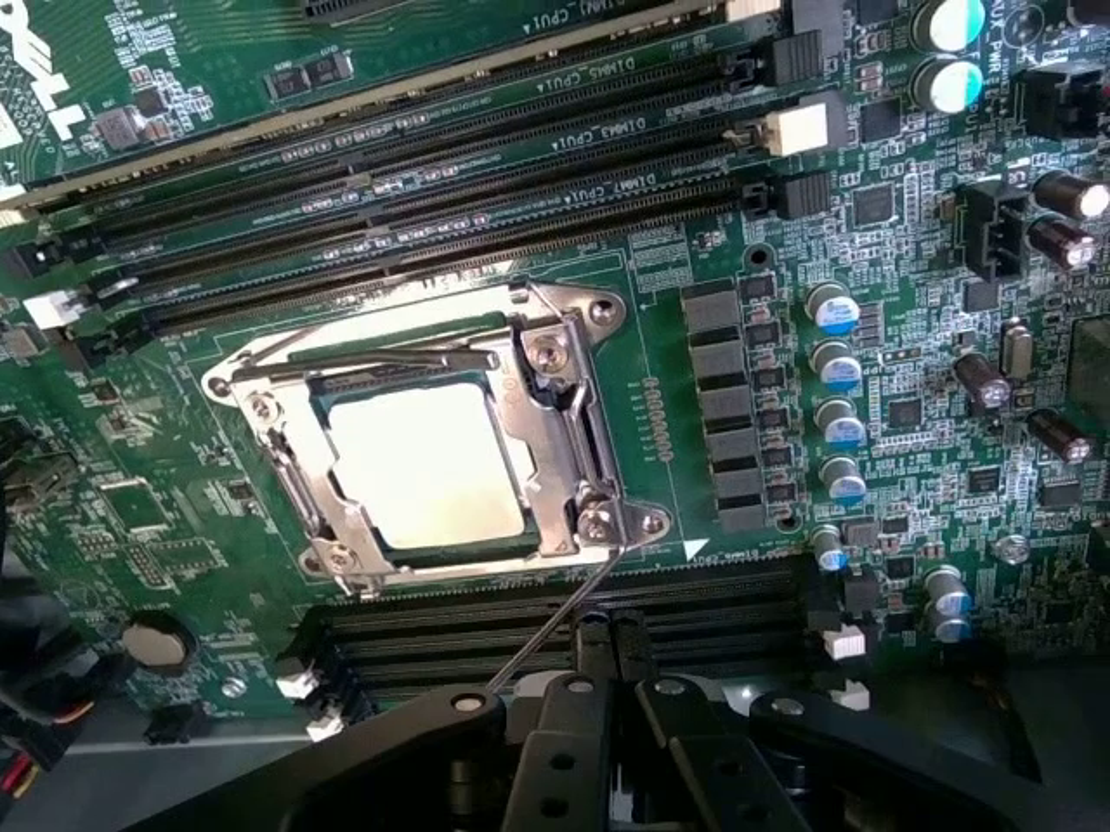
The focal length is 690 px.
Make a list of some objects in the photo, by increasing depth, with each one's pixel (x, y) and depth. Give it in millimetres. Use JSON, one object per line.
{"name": "cylindrical capacitor", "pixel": [944, 85], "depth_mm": 109}
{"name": "cylindrical capacitor", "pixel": [1067, 195], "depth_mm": 115}
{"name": "cylindrical capacitor", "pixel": [1069, 247], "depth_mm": 116}
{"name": "black memory slot", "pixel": [699, 141], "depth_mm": 124}
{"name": "black memory slot", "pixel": [685, 203], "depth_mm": 127}
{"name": "cylindrical capacitor", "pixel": [831, 307], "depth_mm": 129}
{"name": "cylindrical capacitor", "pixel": [982, 382], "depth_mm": 131}
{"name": "cylindrical capacitor", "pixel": [835, 364], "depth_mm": 135}
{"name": "cylindrical capacitor", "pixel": [1065, 441], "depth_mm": 135}
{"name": "green motherboard", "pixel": [800, 281], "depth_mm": 136}
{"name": "black memory slot", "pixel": [217, 200], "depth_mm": 139}
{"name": "cylindrical capacitor", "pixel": [840, 425], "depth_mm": 141}
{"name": "cylindrical capacitor", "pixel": [843, 481], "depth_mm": 148}
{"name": "cylindrical capacitor", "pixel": [828, 550], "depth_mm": 159}
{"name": "cylindrical capacitor", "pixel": [1010, 550], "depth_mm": 160}
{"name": "cylindrical capacitor", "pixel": [944, 586], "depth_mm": 164}
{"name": "cylindrical capacitor", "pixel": [944, 628], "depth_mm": 166}
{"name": "black memory slot", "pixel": [734, 619], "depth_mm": 176}

